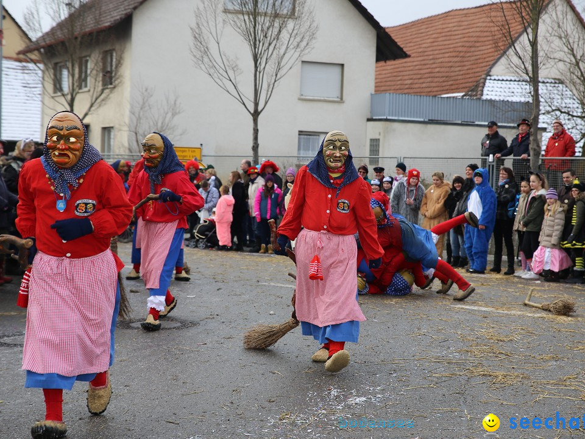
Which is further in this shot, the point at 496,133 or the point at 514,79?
the point at 514,79

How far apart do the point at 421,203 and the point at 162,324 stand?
27.4ft

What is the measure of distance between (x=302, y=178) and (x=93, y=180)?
213 centimetres

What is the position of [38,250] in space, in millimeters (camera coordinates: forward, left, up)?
(5174, 1796, -222)

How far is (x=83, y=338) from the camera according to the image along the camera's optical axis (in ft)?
16.3

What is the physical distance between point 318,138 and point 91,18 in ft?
30.9

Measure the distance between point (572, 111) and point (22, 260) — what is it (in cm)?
2059

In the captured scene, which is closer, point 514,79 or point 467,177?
point 467,177

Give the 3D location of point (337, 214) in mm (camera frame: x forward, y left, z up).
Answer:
(6542, -401, 41)

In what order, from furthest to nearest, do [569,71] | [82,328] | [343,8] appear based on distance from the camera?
[343,8], [569,71], [82,328]

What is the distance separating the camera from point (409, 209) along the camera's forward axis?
15.4 metres

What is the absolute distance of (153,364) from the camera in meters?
6.54

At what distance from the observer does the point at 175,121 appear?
2658 cm

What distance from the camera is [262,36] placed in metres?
23.2

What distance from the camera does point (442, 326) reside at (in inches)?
323

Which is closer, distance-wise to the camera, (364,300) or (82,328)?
(82,328)

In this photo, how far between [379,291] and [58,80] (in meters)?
19.3

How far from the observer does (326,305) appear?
21.1 feet

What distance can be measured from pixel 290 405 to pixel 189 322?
3.29m

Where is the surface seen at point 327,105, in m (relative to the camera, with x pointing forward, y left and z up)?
(28.09, -1.35, 4.39)

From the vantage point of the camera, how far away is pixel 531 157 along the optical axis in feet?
49.9

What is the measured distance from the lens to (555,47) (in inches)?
1038

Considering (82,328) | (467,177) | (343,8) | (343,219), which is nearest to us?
(82,328)
